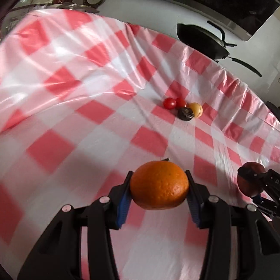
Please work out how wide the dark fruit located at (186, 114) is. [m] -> About 0.044 m
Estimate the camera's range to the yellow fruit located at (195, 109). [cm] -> About 34.0 cm
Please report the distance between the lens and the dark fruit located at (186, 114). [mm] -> About 318 mm
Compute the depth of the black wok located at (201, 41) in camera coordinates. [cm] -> About 44.5 cm
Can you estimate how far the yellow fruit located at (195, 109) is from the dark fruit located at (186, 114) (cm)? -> About 4.5 cm
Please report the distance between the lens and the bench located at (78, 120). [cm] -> About 18.0 cm
